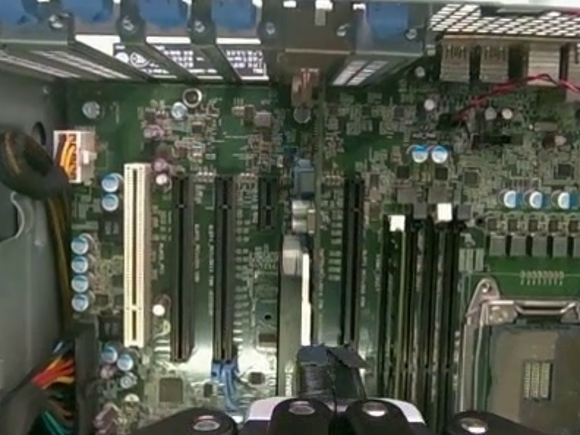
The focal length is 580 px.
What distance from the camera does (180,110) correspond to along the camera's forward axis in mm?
273

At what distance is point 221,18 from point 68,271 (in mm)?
175

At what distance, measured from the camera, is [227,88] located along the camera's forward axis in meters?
0.272

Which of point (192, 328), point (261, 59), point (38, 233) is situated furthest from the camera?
point (192, 328)

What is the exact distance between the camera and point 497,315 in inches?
11.00

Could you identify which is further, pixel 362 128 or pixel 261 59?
pixel 362 128

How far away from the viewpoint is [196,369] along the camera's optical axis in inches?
11.31

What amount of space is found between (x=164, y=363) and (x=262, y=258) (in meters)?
0.070

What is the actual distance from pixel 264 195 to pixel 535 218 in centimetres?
13.3

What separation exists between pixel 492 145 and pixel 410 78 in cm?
5.1

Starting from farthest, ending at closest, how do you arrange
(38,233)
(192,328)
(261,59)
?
1. (192,328)
2. (38,233)
3. (261,59)

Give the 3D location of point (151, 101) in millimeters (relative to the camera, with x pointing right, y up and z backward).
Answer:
(-66, 55, -273)

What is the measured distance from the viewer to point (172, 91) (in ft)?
0.894

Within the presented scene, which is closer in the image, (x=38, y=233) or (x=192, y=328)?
(x=38, y=233)

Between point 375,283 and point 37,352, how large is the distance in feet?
0.525

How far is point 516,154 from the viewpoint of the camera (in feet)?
0.908

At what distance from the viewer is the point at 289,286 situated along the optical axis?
0.283 m

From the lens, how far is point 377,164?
27.7 centimetres

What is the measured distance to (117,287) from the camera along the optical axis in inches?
11.10

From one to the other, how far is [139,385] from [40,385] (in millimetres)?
57

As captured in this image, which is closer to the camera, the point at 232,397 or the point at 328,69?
the point at 328,69

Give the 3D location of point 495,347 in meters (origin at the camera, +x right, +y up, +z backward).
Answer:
(0.102, -0.064, -0.287)

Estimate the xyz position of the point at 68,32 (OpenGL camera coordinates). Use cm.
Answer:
(-6.4, 5.3, -16.4)
